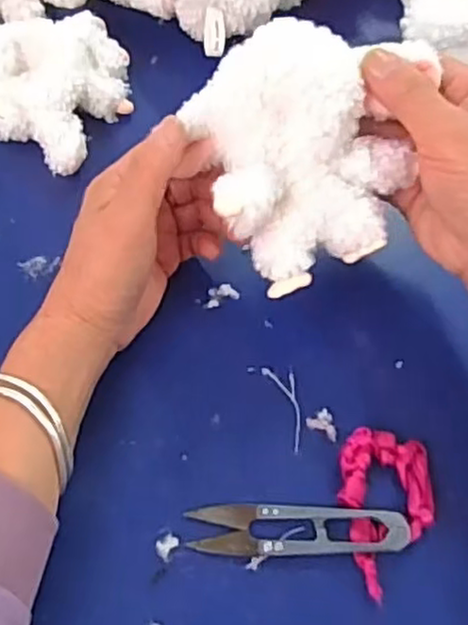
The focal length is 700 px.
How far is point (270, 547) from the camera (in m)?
0.333
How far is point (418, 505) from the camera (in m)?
0.329
